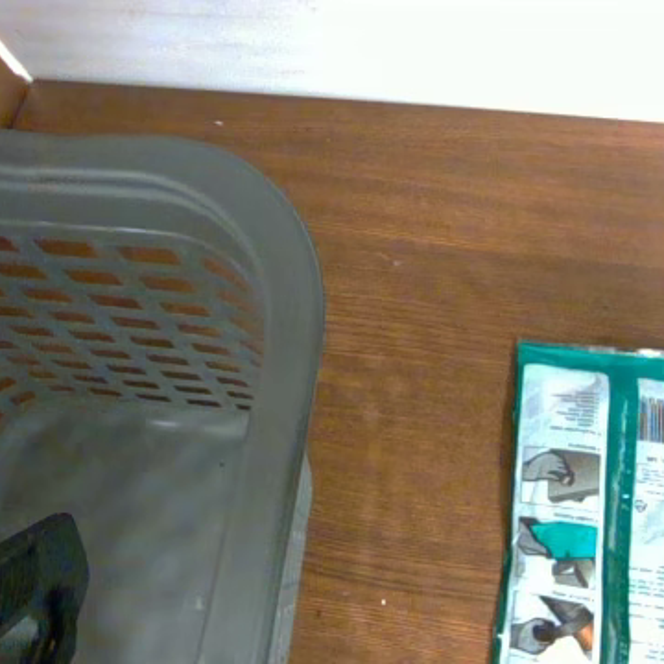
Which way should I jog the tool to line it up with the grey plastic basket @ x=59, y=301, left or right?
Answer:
Easy: left.
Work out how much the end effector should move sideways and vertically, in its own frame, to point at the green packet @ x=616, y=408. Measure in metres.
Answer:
To center the green packet @ x=616, y=408 on the tool axis, the gripper moves 0.165 metres to the right and 0.162 metres down.
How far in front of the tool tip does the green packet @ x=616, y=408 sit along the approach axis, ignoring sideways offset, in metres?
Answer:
Approx. 0.287 metres.
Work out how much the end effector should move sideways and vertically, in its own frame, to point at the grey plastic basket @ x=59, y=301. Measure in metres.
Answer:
Move the gripper 0.159 metres to the left and 0.042 metres down.
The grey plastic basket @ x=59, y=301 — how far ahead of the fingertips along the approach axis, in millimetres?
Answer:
I'd say 198 millimetres.
